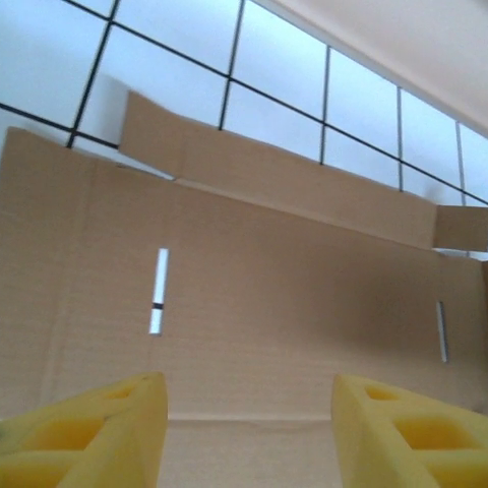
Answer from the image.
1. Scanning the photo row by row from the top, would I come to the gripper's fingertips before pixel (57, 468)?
yes
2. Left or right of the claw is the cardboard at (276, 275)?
right
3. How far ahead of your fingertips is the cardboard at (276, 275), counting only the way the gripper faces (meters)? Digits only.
0.197
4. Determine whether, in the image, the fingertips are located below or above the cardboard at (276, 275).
below
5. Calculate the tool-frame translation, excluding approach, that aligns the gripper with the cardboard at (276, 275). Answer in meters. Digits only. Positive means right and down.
[0.023, 0.084]
